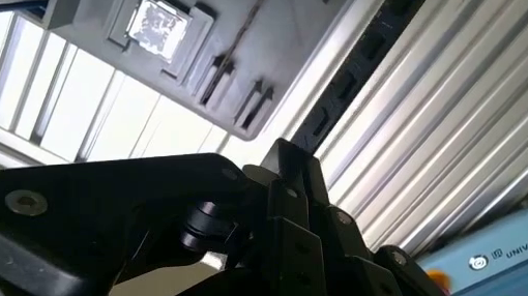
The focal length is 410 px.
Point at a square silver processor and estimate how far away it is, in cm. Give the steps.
Position in the image: (157, 26)
Endpoints: (135, 14), (181, 40)
Apparent span = √((181 − 135)² + (40 − 14)²) = 53 px
True span ≈ 3.5 cm
Depth = focal length × true span / apparent span = 410 × 3.5 / 53 = 27.1 cm
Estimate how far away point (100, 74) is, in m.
0.321
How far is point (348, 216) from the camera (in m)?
0.124
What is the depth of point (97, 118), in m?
0.338
